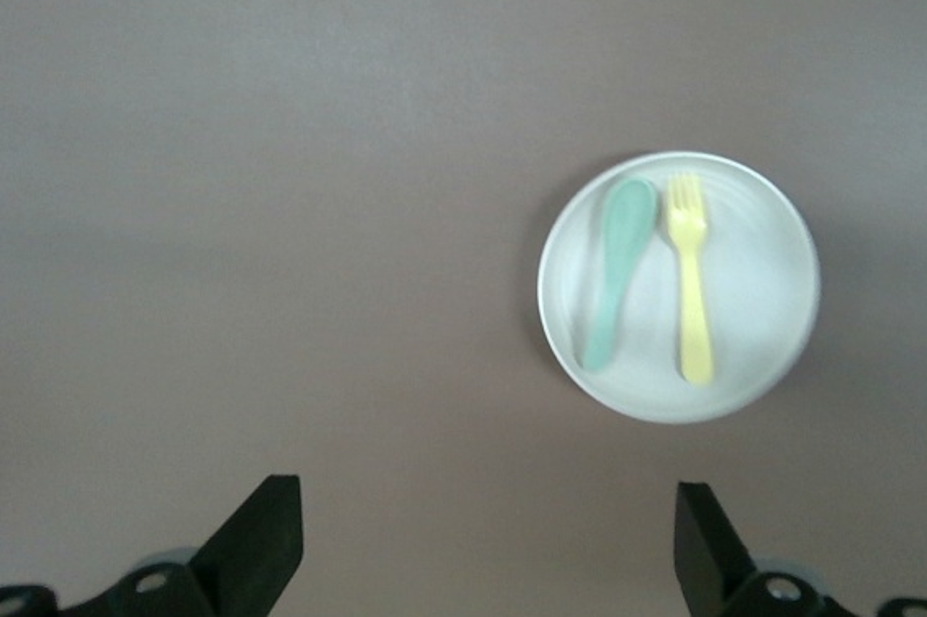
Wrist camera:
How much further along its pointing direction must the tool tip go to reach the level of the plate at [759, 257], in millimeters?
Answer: 314 mm
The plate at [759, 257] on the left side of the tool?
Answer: No
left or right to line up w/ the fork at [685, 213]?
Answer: Right
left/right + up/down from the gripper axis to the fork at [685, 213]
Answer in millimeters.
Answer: Right by 123 mm, then up by 82 mm
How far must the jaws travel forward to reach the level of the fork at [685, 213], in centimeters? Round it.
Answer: 30 cm
